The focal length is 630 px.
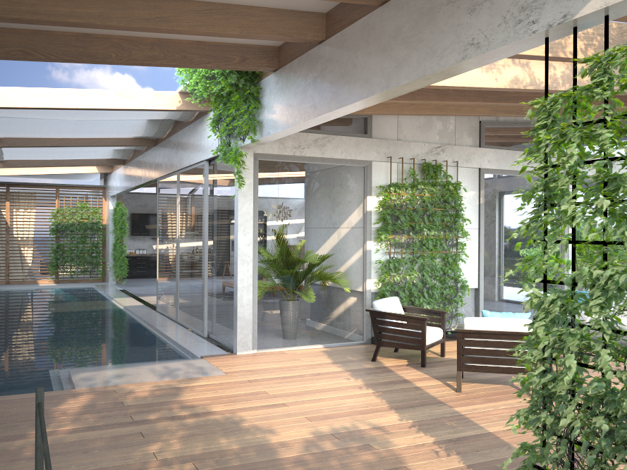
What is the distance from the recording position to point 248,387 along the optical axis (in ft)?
21.2

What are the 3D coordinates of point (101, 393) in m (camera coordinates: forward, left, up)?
(6.17, 2.08, -1.56)

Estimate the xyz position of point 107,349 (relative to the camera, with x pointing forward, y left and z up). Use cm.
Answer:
(900, 295, -164)

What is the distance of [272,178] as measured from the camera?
844cm

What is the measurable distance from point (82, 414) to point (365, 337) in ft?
14.8

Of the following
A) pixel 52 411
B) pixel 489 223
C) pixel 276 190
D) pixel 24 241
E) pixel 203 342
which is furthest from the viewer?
pixel 24 241

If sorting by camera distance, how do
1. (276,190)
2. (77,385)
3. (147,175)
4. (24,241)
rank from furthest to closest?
(24,241), (147,175), (276,190), (77,385)

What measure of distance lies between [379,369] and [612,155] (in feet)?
15.6

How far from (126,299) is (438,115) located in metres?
9.45

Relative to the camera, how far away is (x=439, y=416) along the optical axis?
545 centimetres

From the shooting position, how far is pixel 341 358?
7972 millimetres

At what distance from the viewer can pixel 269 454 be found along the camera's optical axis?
4.49 m

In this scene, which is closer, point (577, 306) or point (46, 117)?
point (577, 306)

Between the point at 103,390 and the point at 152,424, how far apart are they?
1375 millimetres

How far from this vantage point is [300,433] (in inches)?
196

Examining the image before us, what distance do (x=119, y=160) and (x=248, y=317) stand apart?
10.2m

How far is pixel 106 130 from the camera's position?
11578 mm

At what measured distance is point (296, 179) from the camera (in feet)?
28.2

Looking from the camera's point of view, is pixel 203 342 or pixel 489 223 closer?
pixel 203 342

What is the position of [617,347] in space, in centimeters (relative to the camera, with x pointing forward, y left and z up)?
(308, -151, -56)

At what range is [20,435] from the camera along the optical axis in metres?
4.90

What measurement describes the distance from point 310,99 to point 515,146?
5323mm

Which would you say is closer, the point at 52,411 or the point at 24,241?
the point at 52,411
